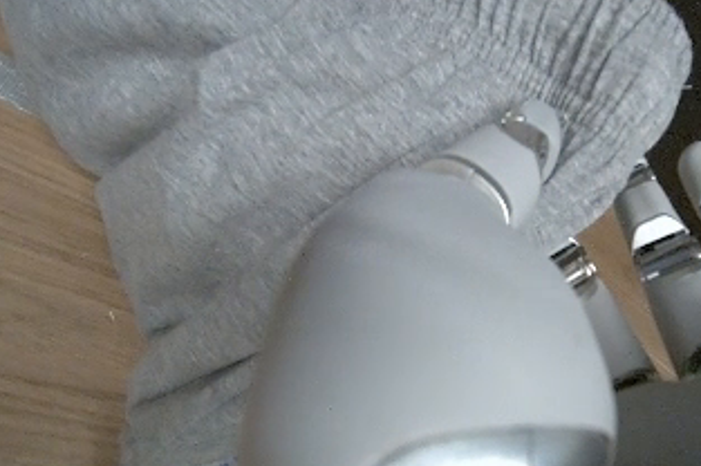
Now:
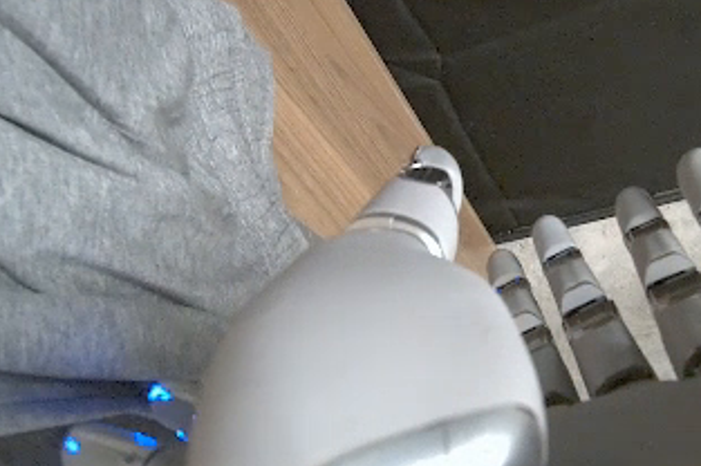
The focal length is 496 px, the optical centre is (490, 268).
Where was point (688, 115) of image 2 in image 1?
out of view
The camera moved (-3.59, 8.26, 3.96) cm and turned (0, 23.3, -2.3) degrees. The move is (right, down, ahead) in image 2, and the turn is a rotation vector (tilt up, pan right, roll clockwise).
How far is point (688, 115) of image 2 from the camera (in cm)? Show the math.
Match in image 1: out of view, so can't triangulate
Estimated depth: about 69.3 cm
